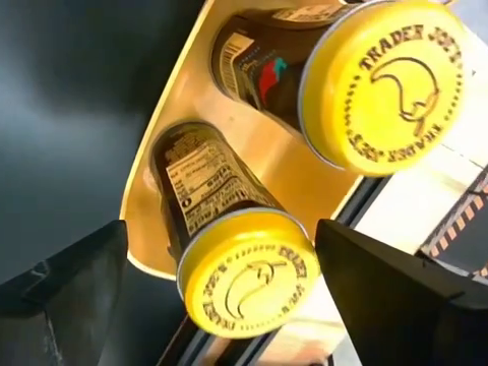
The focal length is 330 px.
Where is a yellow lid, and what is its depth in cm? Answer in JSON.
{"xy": [381, 96], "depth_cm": 8.8}
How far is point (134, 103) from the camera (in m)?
0.185
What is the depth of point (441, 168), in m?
0.271
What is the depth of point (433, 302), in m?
0.062
